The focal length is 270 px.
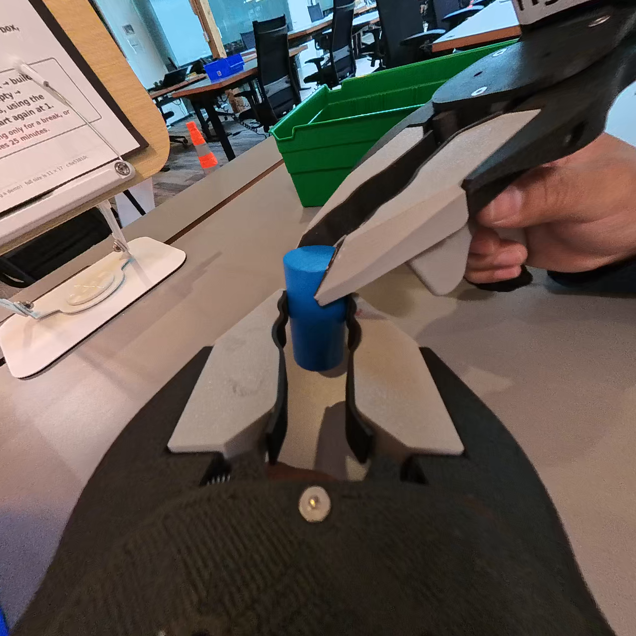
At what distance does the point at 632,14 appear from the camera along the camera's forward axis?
0.094m

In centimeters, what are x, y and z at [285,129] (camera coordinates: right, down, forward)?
(-4.3, -24.3, 34.5)

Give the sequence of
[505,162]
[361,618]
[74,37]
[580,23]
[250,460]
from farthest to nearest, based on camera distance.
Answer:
[74,37], [580,23], [505,162], [250,460], [361,618]

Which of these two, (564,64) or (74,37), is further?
(74,37)

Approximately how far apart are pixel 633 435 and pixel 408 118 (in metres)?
0.211

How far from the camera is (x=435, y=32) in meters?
1.431

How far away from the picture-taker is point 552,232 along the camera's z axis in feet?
0.487

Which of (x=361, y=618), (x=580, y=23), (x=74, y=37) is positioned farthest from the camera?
(x=74, y=37)

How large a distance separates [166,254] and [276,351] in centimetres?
37.3

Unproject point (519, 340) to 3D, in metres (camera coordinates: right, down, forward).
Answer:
(0.142, 0.016, 0.188)

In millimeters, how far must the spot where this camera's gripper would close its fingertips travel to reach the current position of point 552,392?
155

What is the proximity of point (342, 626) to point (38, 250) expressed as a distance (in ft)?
6.191

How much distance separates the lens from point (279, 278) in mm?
296

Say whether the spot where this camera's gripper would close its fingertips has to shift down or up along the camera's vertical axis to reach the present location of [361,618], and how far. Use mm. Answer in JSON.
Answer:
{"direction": "down", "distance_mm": 57}

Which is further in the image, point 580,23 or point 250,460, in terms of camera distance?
point 580,23

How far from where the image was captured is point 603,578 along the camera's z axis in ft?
0.368

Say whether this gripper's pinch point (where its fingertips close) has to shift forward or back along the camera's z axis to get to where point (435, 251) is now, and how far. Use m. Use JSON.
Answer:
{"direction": "back", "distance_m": 0.036}

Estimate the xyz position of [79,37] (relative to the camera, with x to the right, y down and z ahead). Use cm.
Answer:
(-21.2, -24.9, 23.7)

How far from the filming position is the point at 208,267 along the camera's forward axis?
34.5cm

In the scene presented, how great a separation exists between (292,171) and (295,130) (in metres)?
0.052

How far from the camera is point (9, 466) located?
0.706 feet

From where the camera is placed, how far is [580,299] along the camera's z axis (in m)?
0.198

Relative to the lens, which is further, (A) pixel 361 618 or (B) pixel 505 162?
(B) pixel 505 162

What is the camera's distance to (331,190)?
0.357m

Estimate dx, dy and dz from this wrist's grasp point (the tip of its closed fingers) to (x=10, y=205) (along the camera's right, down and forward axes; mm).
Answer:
(-253, -79, 67)

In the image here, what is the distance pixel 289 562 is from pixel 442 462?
38mm

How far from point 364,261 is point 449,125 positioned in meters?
0.092
